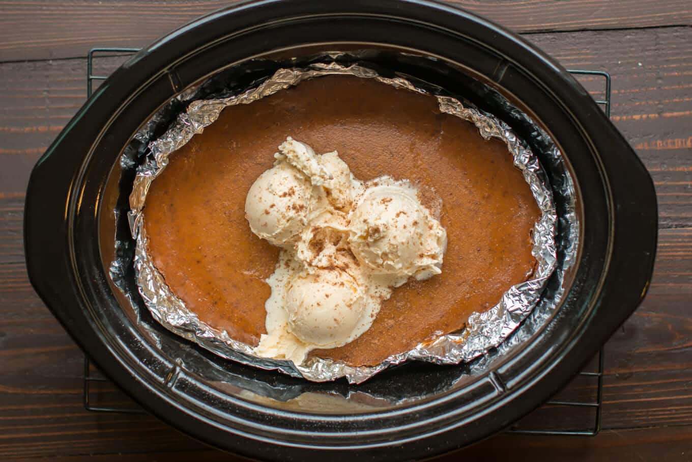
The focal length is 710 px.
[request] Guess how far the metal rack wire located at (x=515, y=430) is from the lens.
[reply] 17.5 inches
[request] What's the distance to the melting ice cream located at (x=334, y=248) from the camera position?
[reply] 17.8 inches
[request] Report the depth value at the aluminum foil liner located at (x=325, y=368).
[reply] 17.7 inches
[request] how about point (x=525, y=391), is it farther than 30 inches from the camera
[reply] no
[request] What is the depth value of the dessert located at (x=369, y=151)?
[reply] 18.2 inches
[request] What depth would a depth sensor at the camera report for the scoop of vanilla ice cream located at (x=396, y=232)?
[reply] 17.1 inches
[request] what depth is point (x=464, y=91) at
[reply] 17.0 inches
